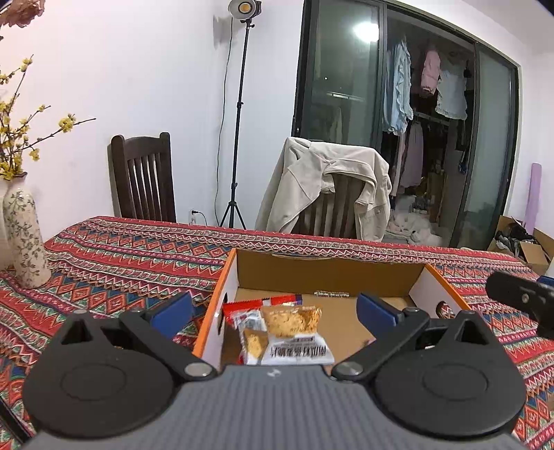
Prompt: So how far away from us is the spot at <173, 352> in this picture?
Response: About 7cm from the camera.

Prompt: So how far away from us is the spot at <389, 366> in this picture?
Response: About 6cm from the camera.

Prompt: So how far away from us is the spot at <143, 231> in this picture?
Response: About 58cm from the camera.

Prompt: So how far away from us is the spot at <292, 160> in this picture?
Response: About 111cm from the camera.

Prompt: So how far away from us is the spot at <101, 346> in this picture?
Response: About 6cm from the camera.

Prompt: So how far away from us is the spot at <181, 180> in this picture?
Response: About 127cm from the camera.

